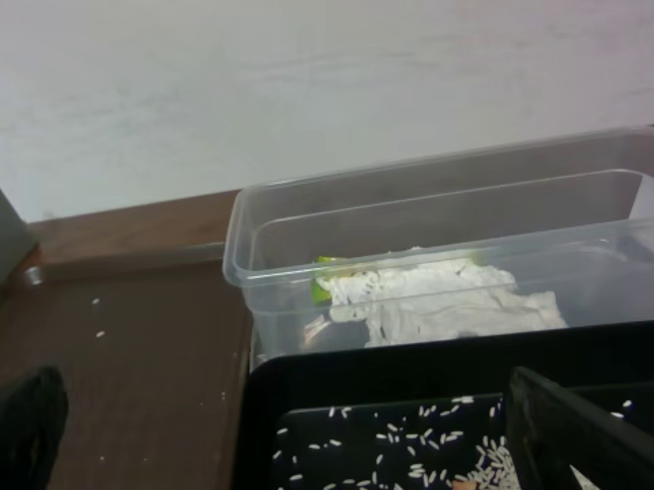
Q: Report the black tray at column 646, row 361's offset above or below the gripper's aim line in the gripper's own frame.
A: 10.0 centimetres down
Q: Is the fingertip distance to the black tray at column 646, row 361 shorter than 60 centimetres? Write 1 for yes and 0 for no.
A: 1
